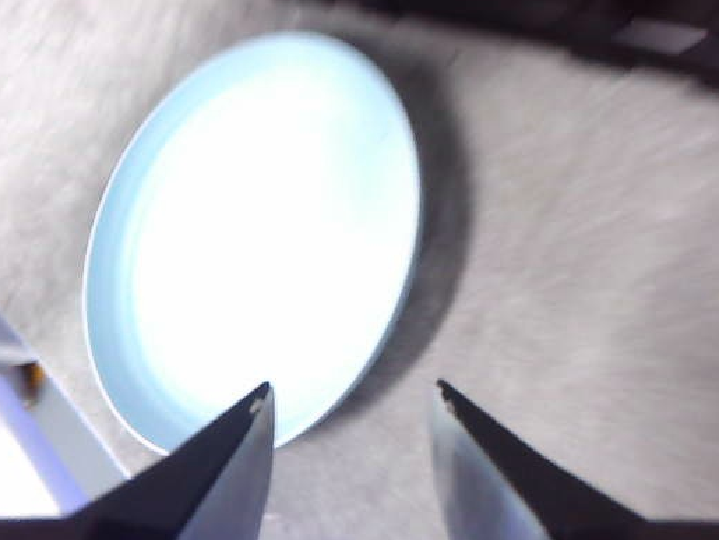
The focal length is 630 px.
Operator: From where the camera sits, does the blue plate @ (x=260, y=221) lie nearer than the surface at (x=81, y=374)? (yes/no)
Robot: Yes.
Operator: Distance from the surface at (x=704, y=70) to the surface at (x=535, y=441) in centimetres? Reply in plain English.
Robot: Approximately 13.5 centimetres.
